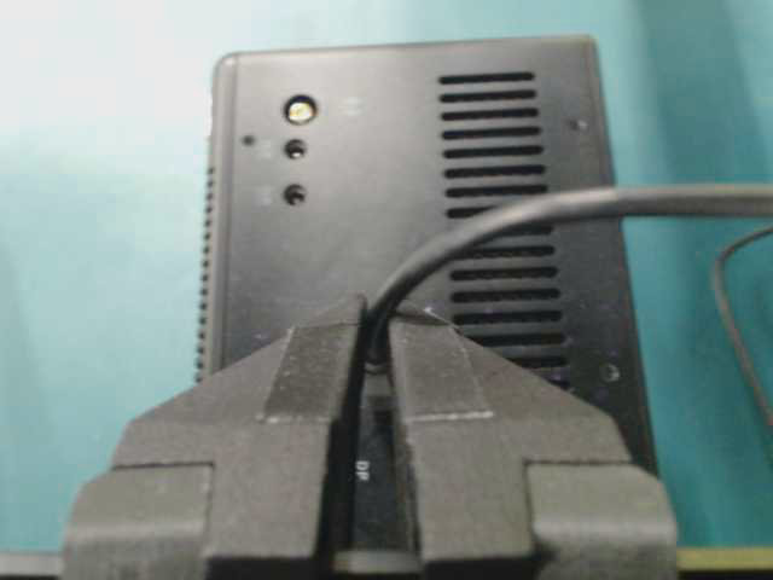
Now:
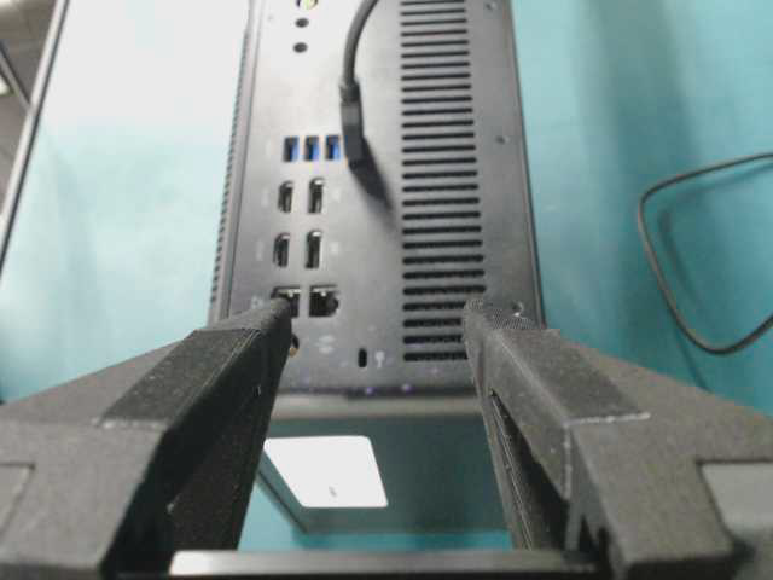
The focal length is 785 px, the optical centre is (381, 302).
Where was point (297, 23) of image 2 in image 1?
[288, 149]
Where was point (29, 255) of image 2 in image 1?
out of view
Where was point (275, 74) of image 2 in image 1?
[259, 243]
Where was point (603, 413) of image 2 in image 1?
on the gripper
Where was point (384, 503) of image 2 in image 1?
out of view
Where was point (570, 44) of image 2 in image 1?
[626, 37]
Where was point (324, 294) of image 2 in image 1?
out of view
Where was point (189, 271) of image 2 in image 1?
[154, 366]
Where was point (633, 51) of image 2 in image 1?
[706, 47]
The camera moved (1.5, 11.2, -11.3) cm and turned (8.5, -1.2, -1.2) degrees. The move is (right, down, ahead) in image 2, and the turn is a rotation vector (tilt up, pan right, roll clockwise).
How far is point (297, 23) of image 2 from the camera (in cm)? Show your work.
Match in image 1: (288, 149)
Lens distortion: small
With the camera's turn undone = (288, 149) rotated by (-8.5, 1.2, 1.2) degrees = (308, 266)
Parallax in y = 266 - 23 = 243 px
Pixels from centre = 266 - 302 = -36 px
Depth = (focal length * move down - pixels from centre * move ahead) / parallax = (785 * 11.2 - (-36) * (-11.3)) / 243 = (8792 - 406.8) / 243 = 8385.2 / 243 = 34.5 cm
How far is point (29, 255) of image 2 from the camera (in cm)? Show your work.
Match in image 1: out of view, so can't triangulate
Depth by eye ≈ 52.6 cm
